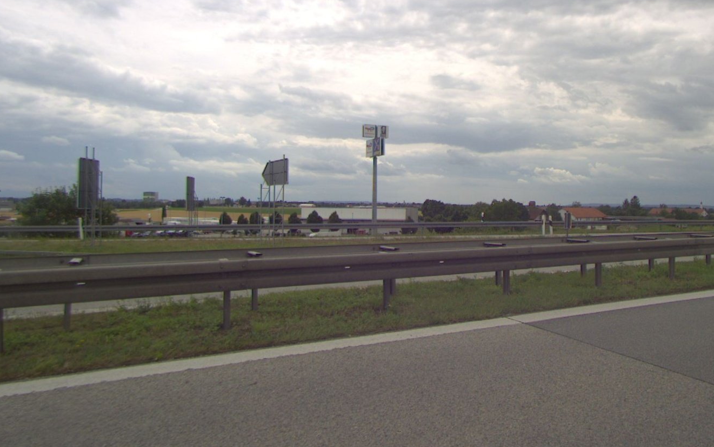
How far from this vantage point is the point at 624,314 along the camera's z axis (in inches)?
249

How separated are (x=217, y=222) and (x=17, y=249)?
82.3 ft

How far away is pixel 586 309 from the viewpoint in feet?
21.5

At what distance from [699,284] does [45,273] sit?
910cm

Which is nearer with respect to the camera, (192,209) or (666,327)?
(666,327)

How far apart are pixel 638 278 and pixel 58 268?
8.16 metres

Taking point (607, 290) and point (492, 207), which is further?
point (492, 207)

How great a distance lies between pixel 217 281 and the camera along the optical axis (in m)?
5.57

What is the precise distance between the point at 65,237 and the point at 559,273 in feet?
25.4

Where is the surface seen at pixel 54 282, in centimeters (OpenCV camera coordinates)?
(-267, 49, 500)

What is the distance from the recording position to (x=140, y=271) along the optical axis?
207 inches

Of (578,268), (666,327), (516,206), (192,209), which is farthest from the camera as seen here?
(516,206)

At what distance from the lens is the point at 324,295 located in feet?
25.2

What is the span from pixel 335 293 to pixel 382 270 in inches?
56.1

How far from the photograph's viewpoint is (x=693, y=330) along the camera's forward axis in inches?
221

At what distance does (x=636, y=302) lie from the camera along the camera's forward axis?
274 inches

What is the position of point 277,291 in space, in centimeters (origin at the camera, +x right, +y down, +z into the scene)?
(-112, 93, 781)

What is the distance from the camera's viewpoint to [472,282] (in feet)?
26.8

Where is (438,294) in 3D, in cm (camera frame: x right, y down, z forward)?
(113, 92, 731)

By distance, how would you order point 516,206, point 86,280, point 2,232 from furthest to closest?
point 516,206
point 2,232
point 86,280

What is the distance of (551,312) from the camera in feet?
21.1

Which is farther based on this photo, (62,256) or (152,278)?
(62,256)

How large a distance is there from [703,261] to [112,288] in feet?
36.8
